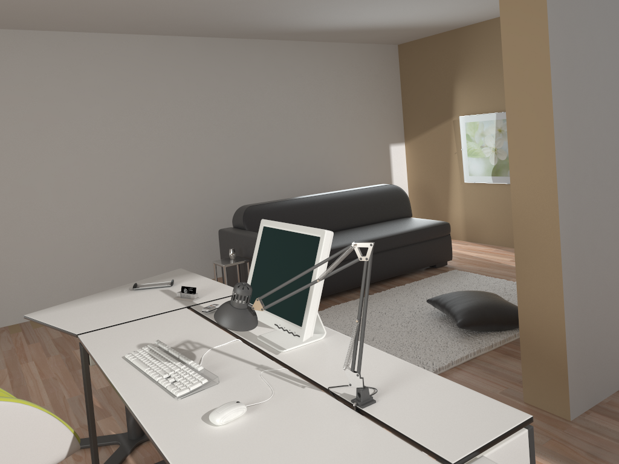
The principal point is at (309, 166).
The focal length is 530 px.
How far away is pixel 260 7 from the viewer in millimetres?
4687

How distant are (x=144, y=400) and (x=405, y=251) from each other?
3859 millimetres

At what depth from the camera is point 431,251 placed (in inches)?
212

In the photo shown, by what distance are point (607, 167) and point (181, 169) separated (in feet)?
13.4

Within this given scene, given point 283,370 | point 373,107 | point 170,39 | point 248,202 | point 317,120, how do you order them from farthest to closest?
point 373,107, point 317,120, point 248,202, point 170,39, point 283,370

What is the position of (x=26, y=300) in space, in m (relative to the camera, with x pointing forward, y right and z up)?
(4.81, -2.56, -1.22)

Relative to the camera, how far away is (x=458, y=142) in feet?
21.7

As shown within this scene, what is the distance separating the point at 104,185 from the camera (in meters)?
5.19

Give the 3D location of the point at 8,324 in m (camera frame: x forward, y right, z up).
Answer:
(4.73, -2.68, -1.41)

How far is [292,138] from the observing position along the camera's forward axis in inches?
251

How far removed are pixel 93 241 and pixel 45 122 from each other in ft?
3.97

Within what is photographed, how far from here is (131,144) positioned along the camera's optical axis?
5.33 m

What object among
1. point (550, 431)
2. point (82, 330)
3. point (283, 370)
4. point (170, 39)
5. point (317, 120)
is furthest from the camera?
point (317, 120)

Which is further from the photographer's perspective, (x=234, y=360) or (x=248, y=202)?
(x=248, y=202)

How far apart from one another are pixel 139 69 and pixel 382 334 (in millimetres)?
3515

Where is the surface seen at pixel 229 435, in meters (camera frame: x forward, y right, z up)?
(1.38, -0.21, -0.70)

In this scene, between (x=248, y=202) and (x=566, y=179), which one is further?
(x=248, y=202)

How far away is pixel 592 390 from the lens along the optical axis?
264 cm

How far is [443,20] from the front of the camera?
593cm

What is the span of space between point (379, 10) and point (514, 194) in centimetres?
302

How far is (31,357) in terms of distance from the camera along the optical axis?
3.91 metres

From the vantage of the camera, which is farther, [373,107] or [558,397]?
[373,107]

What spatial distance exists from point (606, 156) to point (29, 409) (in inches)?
108
